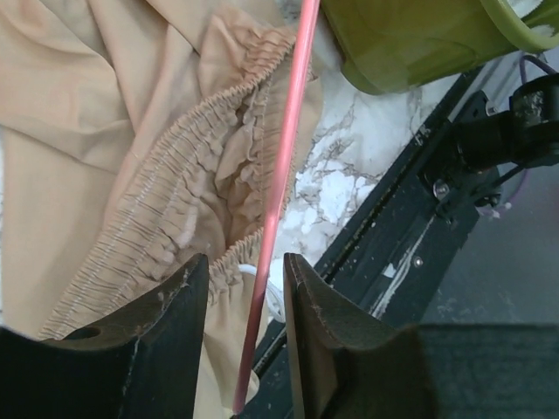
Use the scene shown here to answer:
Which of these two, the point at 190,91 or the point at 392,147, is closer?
the point at 190,91

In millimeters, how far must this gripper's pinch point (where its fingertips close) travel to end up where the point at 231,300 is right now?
95

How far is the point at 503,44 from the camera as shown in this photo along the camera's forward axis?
299mm

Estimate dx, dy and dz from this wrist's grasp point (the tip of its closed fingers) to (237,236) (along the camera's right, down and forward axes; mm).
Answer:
(-18, -1, 122)

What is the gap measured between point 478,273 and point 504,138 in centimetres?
17.4

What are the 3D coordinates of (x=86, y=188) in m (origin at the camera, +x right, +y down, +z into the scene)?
(-0.131, -0.014, 0.250)

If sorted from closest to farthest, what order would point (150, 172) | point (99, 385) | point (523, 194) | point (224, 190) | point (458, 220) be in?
point (99, 385) → point (150, 172) → point (224, 190) → point (458, 220) → point (523, 194)

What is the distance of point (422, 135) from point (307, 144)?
0.192 metres

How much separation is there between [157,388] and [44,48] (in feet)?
0.799

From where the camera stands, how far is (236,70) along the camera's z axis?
274 millimetres

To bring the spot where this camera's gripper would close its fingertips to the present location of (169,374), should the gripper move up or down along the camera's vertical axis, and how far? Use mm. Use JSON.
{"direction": "down", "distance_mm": 18}

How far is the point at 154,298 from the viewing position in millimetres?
94

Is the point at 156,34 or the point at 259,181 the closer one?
the point at 259,181

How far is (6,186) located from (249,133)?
0.160 metres

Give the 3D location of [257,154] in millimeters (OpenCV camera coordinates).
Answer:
(-16, -39, 265)

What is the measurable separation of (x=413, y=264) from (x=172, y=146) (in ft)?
1.024

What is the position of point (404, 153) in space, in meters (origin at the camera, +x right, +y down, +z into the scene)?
(0.148, -0.067, 0.453)

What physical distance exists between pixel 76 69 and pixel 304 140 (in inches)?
7.53

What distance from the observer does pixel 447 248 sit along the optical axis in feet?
1.538

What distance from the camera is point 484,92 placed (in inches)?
22.16

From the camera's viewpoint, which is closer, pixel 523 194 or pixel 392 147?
pixel 392 147

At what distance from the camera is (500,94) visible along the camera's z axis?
58.9cm

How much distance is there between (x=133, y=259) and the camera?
223 millimetres

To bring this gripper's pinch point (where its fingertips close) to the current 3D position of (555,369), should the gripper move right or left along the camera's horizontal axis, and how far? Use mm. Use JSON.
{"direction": "right", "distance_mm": 36}

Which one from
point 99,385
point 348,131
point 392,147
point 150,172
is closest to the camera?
point 99,385

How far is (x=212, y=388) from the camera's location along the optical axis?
23.4 cm

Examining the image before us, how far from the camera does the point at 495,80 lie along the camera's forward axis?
58.6cm
